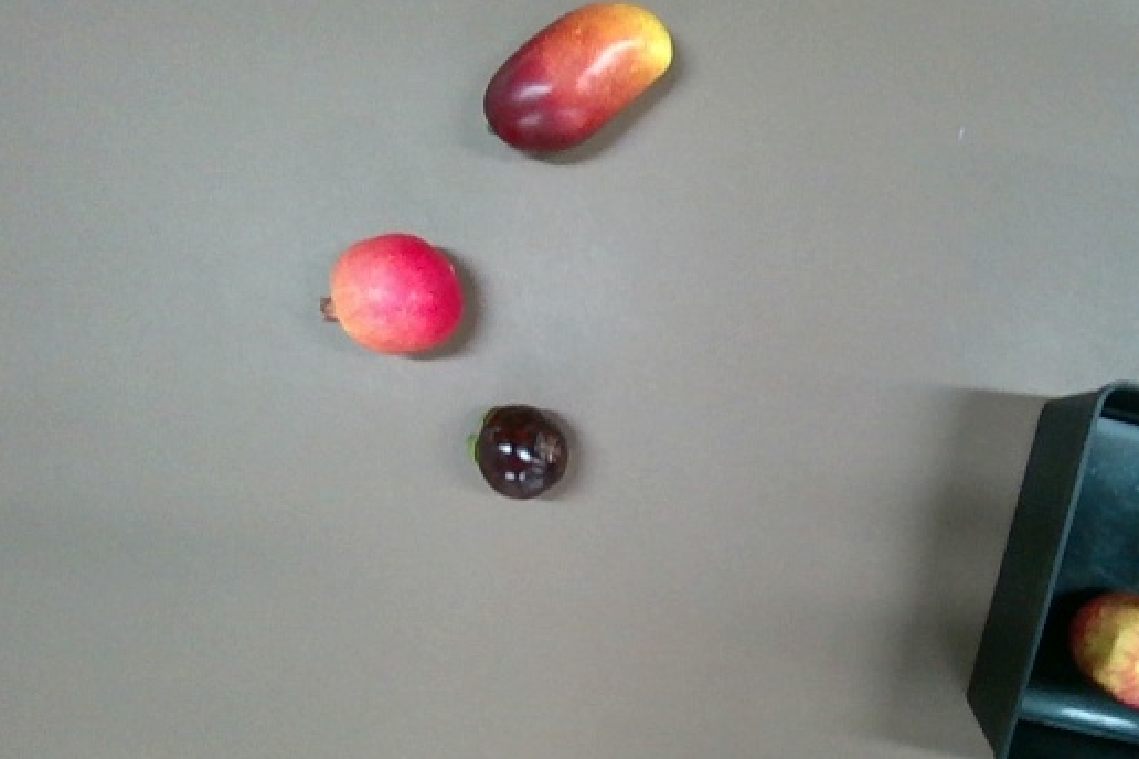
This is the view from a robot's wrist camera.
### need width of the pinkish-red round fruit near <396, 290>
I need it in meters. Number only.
0.080

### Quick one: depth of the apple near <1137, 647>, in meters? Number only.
0.522

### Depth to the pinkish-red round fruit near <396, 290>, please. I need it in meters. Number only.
0.515

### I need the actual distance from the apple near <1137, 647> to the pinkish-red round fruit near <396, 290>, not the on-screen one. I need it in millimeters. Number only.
502

